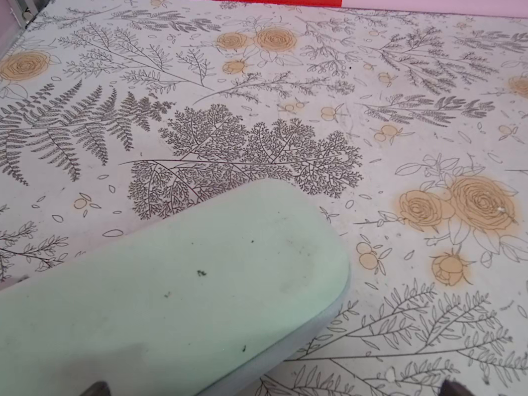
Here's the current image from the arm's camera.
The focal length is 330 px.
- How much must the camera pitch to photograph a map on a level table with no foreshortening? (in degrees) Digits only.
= 38
